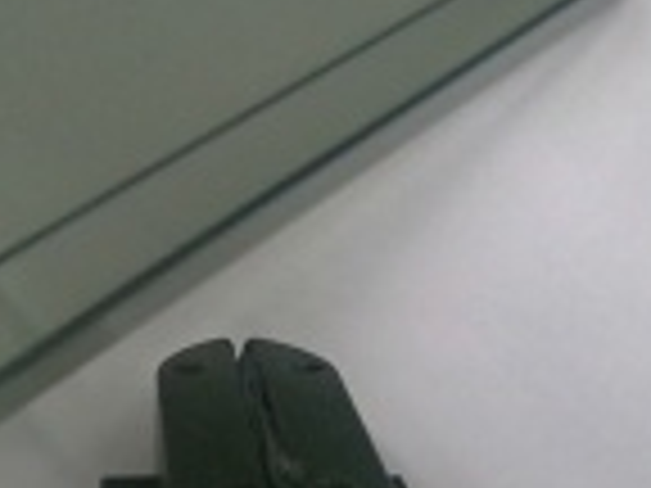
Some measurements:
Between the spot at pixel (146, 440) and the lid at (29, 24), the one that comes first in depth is the spot at pixel (146, 440).
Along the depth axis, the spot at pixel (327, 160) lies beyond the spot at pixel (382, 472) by 2 inches.
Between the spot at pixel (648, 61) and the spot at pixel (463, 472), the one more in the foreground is the spot at pixel (463, 472).
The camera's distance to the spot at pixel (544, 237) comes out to 6 inches.
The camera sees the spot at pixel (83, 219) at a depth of 5 inches.
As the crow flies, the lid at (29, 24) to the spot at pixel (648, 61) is 4 inches.
